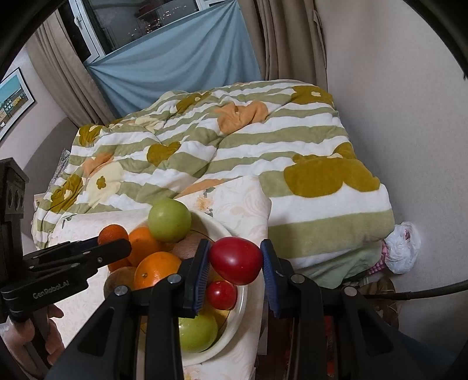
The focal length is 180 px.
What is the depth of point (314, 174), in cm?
36.7
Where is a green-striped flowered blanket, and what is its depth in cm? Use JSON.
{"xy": [281, 132], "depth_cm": 59.2}
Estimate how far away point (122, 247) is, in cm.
14.1
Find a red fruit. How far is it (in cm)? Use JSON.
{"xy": [236, 259], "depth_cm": 10.0}
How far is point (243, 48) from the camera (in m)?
0.925
